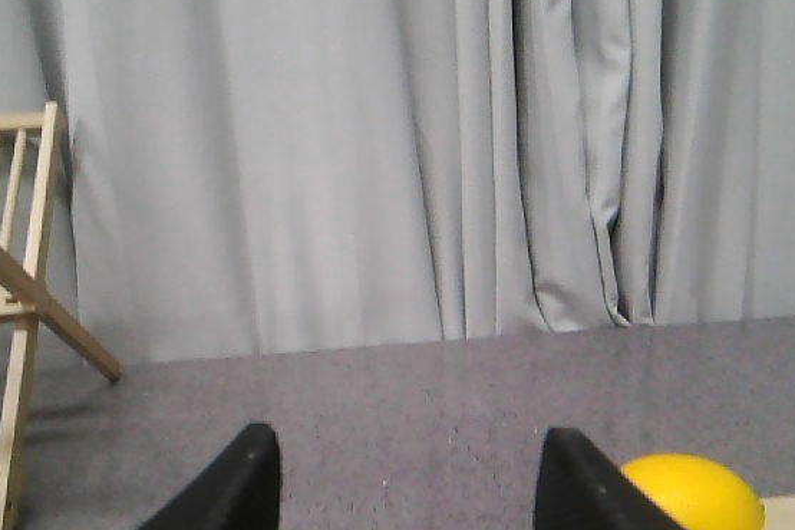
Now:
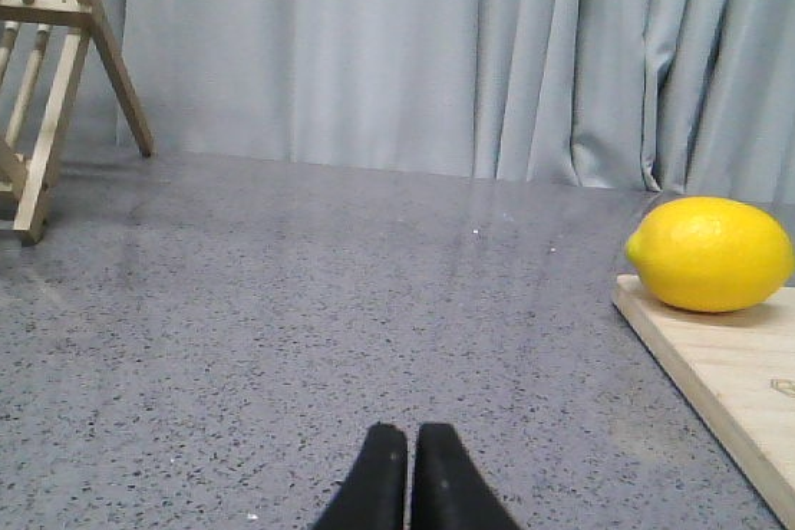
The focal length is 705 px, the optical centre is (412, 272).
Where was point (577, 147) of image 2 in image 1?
[541, 294]
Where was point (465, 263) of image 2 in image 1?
[442, 502]
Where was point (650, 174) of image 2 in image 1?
[617, 312]
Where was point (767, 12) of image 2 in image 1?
[701, 148]
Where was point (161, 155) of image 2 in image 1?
[129, 376]
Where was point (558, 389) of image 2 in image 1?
out of view
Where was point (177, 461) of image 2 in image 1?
out of view
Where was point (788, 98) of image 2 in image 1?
[738, 217]
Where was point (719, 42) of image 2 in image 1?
[661, 182]
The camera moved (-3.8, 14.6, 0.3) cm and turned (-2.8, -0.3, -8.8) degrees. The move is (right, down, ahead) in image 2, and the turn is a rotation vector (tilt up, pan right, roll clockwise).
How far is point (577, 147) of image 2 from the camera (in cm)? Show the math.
Same point in image 1: (541, 294)
Lens distortion: small
Without the rotation = (541, 294) rotated by (2.8, 0.3, 8.8) degrees = (542, 279)
Shift in y = 279 - 147 = 132 px
Pixels from centre = 279 - 272 = 7 px
Depth = (focal length * move down - pixels from centre * move ahead) / shift = (705 * 14.6 - 7 * 0.3) / 132 = (10293 - 2.1) / 132 = 10290.9 / 132 = 78.0 cm
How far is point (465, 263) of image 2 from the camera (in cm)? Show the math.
Same point in image 1: (442, 502)
Lens distortion: small
Without the rotation = (442, 502) rotated by (2.8, 0.3, 8.8) degrees = (413, 467)
Shift in y = 467 - 263 = 204 px
Pixels from centre = 467 - 272 = 195 px
Depth = (focal length * move down - pixels from centre * move ahead) / shift = (705 * 14.6 - 195 * 0.3) / 204 = (10293 - 58.5) / 204 = 10234.5 / 204 = 50.2 cm
